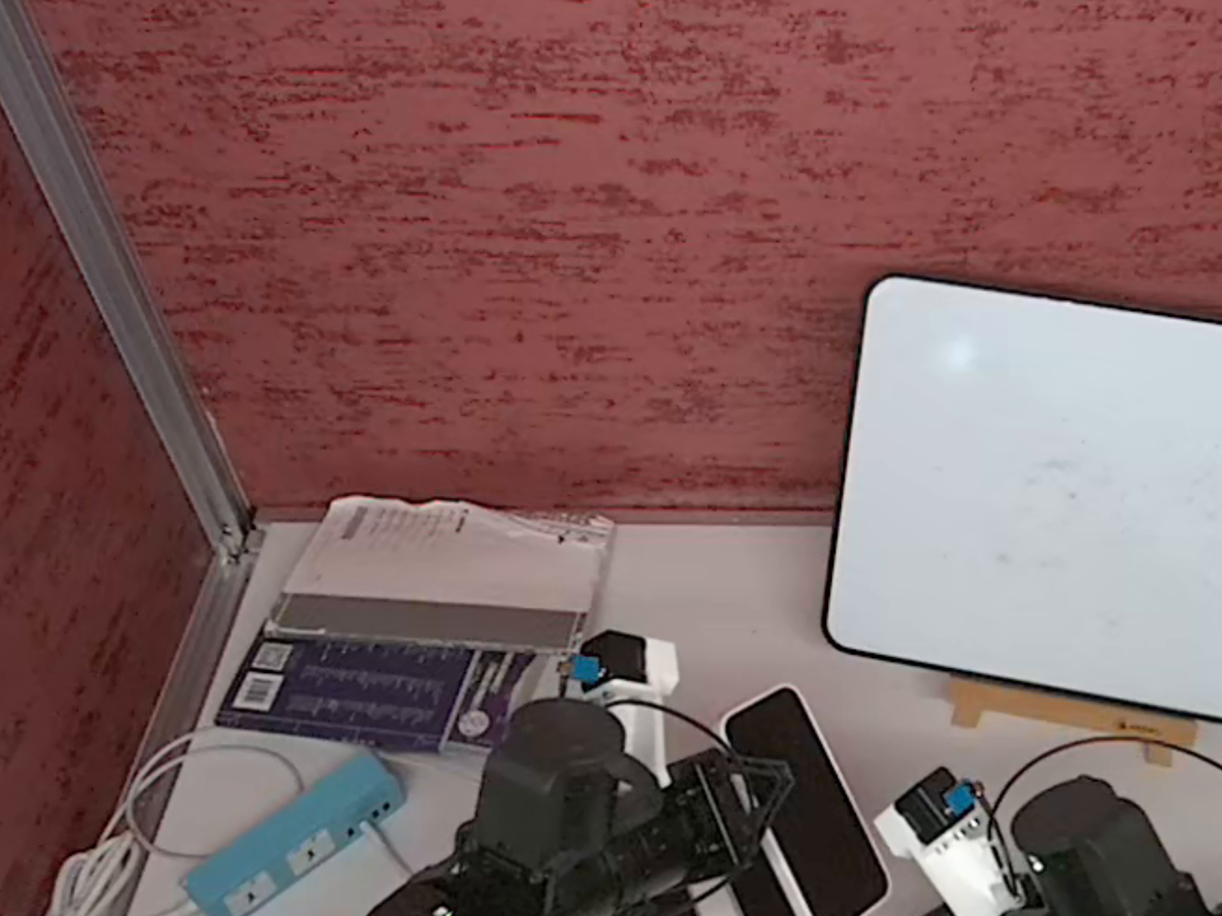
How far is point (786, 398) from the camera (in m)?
1.162
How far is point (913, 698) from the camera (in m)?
1.090
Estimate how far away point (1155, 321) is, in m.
0.933
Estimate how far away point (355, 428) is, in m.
1.196
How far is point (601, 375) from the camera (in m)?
1.154
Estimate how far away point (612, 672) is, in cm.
74.6
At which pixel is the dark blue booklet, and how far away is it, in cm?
(426, 693), 106.9 cm
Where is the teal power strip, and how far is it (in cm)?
(228, 885), 95.1 cm
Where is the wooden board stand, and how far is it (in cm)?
(969, 702), 107.3 cm
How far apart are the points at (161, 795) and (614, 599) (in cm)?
39.1
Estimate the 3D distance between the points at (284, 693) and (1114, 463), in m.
0.669
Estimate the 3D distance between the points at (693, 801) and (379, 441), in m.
0.645
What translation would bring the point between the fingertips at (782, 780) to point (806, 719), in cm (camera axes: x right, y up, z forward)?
1.5, 3.6, 2.4
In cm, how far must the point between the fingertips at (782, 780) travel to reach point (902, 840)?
9.6
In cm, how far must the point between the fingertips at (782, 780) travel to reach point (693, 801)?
10.6
